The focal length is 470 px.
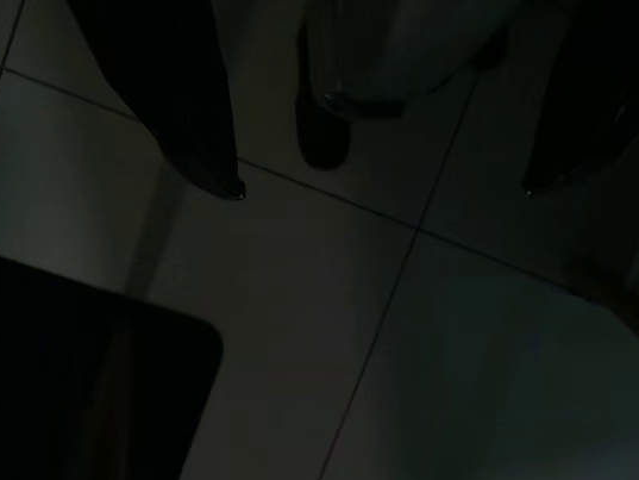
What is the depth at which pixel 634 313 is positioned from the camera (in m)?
0.53

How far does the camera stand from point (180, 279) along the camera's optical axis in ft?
2.16

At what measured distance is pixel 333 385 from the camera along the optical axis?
0.70 metres

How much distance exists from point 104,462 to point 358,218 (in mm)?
411

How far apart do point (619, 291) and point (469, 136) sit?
28.3cm

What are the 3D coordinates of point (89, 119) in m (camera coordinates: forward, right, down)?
(0.624, -0.297, -0.155)

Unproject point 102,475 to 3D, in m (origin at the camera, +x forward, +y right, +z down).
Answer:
(0.383, -0.174, 0.190)

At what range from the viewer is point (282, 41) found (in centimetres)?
61.7

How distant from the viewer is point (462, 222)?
2.185 ft

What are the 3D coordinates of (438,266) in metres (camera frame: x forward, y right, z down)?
(0.674, 0.172, 0.038)

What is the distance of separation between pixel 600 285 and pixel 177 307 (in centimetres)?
58.0

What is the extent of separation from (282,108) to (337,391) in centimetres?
41.2

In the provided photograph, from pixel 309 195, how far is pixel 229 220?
0.377 ft

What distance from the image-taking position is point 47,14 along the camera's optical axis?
0.61 m

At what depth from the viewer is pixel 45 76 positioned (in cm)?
62.0

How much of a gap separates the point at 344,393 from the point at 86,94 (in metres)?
0.54

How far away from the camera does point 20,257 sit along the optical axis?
25.46 inches

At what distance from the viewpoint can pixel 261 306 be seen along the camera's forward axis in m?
0.67
